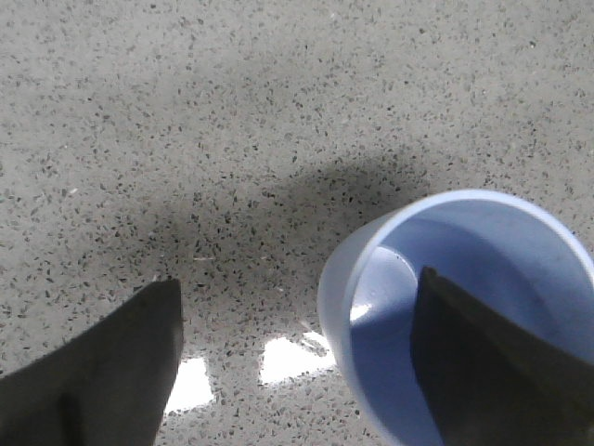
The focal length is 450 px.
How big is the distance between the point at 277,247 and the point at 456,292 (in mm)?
131

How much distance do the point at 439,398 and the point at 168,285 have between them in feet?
0.215

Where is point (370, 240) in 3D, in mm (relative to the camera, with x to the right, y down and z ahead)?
(20, 10, 123)

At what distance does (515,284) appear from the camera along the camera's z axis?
16.1 cm

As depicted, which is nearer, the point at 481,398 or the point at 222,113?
the point at 481,398

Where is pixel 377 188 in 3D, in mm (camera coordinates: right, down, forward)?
(41, -7, 234)

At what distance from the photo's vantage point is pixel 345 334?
120mm

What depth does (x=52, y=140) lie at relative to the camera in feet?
0.714

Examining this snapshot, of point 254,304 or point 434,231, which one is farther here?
point 254,304

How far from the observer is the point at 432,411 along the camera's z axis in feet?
0.332

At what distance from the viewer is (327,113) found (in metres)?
0.236

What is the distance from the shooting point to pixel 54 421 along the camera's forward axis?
0.211 ft

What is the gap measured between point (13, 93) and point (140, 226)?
0.087 metres

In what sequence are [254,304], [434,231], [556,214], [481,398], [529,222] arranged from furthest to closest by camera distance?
[556,214] > [254,304] > [434,231] > [529,222] > [481,398]

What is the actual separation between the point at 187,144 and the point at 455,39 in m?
0.154

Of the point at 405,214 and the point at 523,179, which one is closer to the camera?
the point at 405,214

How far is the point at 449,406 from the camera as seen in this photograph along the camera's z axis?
0.307 feet

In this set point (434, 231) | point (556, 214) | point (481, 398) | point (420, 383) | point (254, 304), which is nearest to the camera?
point (481, 398)

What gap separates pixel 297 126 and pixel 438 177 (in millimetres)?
78

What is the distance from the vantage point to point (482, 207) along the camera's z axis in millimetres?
138

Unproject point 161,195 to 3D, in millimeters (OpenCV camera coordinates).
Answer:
(-66, -3, 221)

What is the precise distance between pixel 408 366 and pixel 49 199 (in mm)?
179

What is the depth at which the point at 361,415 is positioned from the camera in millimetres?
221
